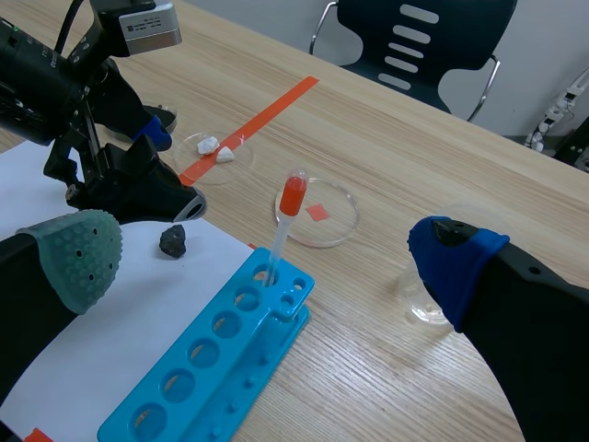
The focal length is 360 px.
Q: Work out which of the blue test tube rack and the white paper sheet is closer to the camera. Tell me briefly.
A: It looks like the blue test tube rack is nearer.
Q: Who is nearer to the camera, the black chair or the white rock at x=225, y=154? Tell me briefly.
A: The white rock sits closer.
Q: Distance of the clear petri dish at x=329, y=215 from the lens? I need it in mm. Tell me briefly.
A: It's 395 mm away.
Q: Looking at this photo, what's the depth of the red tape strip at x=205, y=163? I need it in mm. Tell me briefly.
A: Depth: 418 mm.
